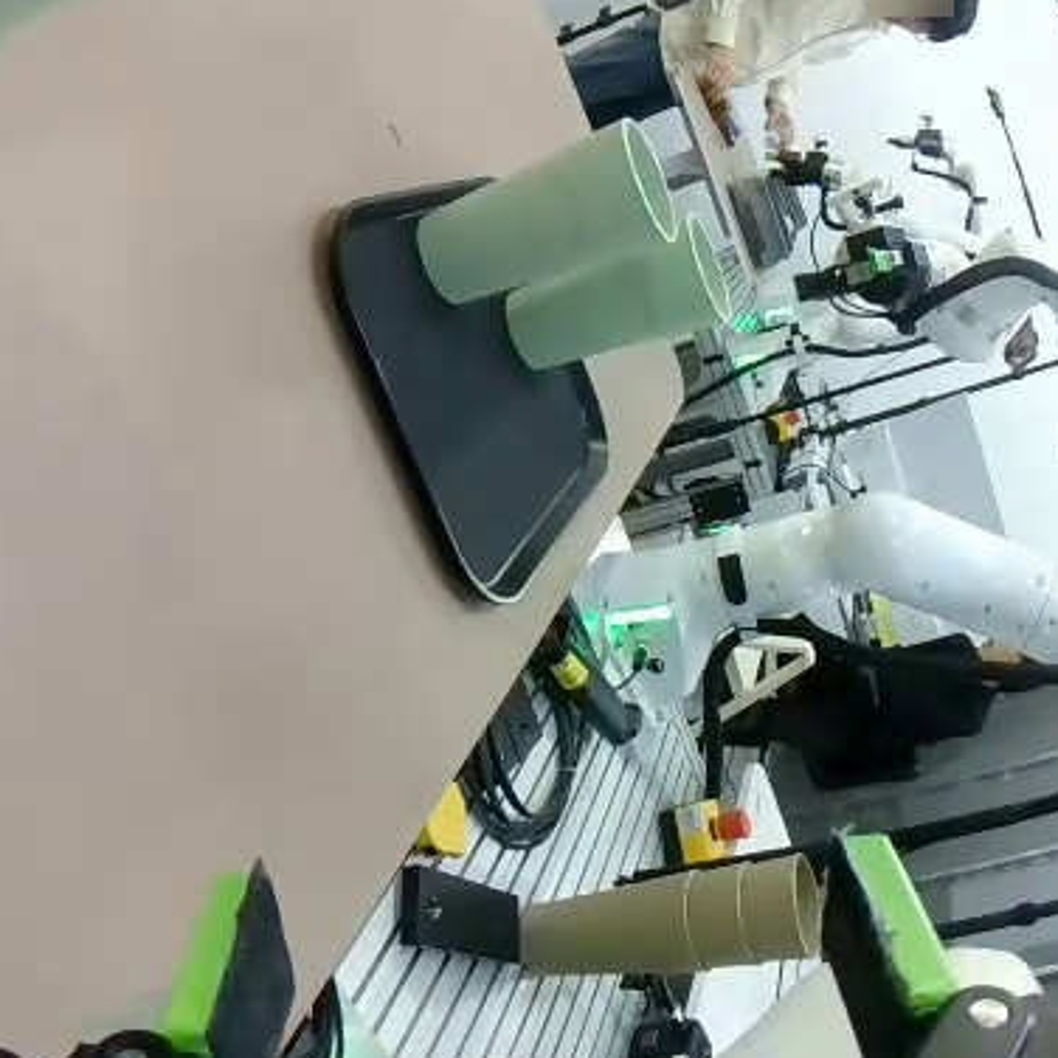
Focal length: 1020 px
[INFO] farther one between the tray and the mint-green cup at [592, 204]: the tray
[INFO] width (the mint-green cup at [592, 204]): 69 millimetres
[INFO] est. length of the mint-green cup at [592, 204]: 172 millimetres
